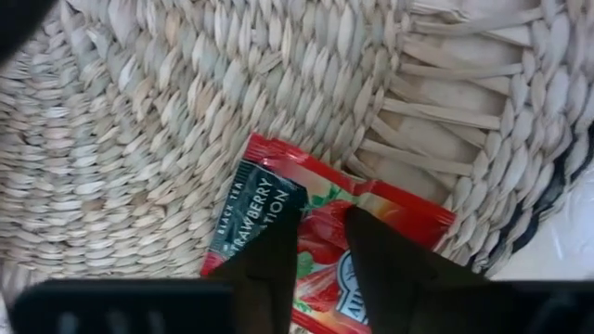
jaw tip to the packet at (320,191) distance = 16mm
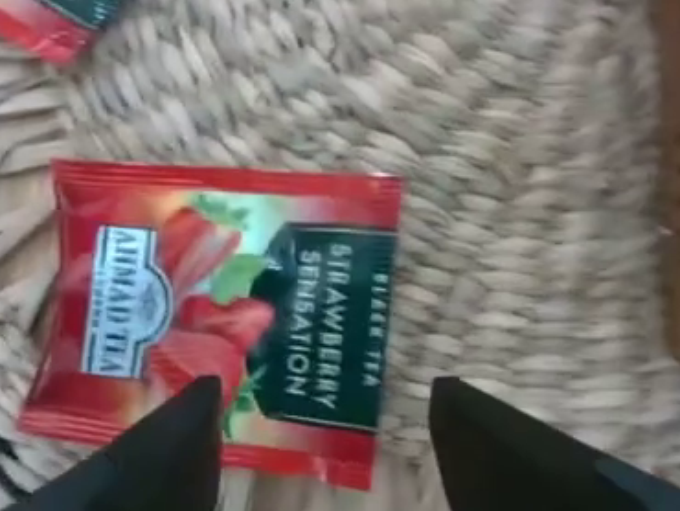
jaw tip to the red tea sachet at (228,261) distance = 36mm
